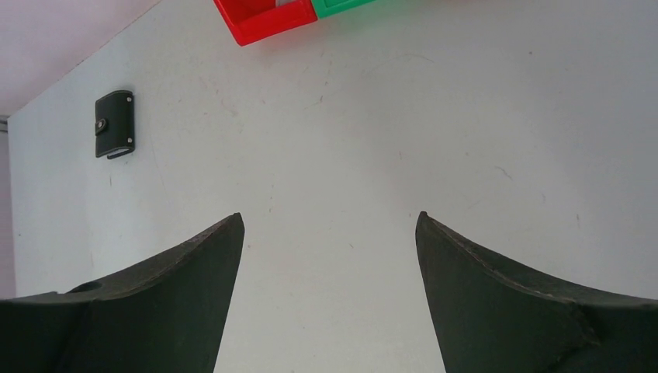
Which is at a greater distance from the camera, the surface at (534, 324) or the surface at (212, 273)?
A: the surface at (534, 324)
B: the surface at (212, 273)
Answer: B: the surface at (212, 273)
What's the depth to the surface at (522, 46)?
A: 155 mm
B: 335 mm
C: 228 mm
D: 492 mm
Answer: B: 335 mm
Which is the far one, the surface at (216, 102) or the surface at (381, 46)?
A: the surface at (381, 46)
B: the surface at (216, 102)
Answer: B: the surface at (216, 102)
Please give distance of the surface at (216, 102) from the surface at (485, 46).
A: 367 mm
B: 197 mm
Answer: A: 367 mm
